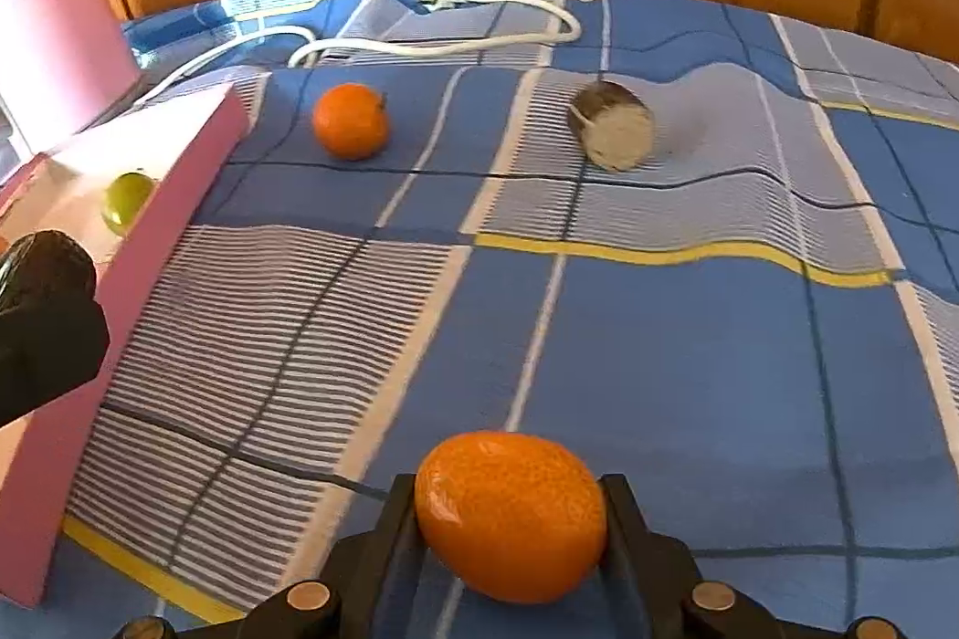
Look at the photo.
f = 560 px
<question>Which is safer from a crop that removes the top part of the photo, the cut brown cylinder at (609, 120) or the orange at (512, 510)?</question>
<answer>The orange.</answer>
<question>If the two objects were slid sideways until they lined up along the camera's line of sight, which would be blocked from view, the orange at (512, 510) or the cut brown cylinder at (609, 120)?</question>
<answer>The cut brown cylinder.</answer>
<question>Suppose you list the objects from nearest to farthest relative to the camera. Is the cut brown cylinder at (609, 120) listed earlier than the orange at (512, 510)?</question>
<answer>No.</answer>
